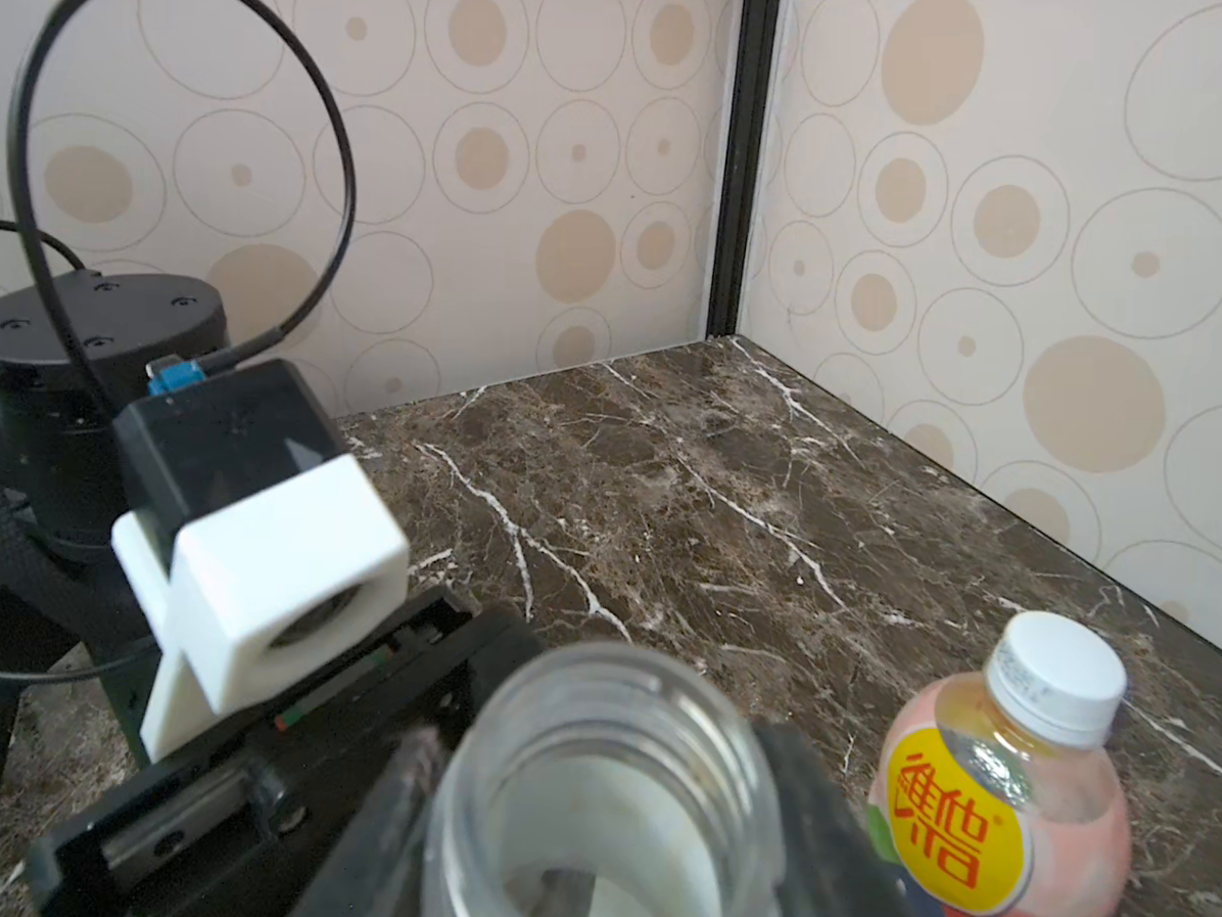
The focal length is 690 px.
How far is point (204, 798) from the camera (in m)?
0.150
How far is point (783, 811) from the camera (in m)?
0.077
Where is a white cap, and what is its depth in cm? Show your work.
Location: (1055, 679)
Opposite edges: (1031, 731), (1084, 625)
Size in pixels = √((1084 - 1031)² + (731 - 625)²) = 119 px
Actual size ≈ 3.2 cm
Distance = focal length × actual size / size in pixels = 690 × 3.2 / 119 = 18.6 cm
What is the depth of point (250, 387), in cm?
12.4
